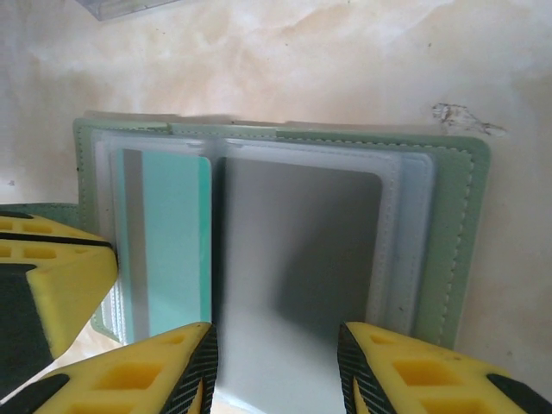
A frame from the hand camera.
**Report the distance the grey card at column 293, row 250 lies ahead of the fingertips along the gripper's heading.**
Around 2.1 centimetres.

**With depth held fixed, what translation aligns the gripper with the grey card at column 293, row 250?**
Right 0.5 centimetres and up 1.5 centimetres.

